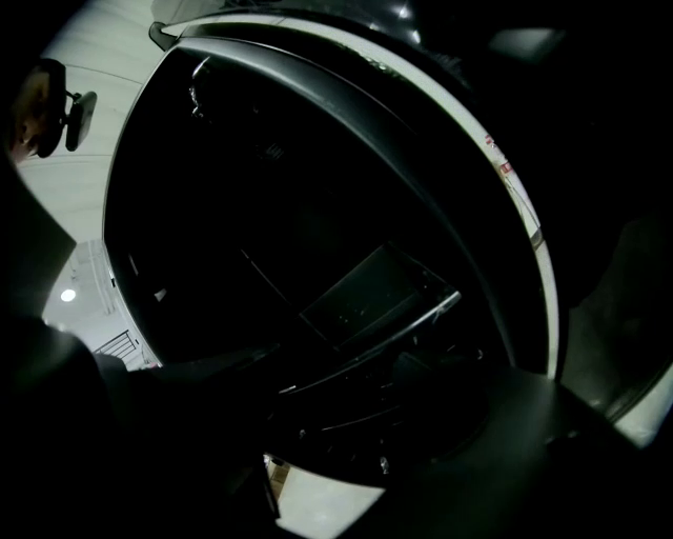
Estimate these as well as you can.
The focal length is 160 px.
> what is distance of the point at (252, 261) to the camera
About 395 mm
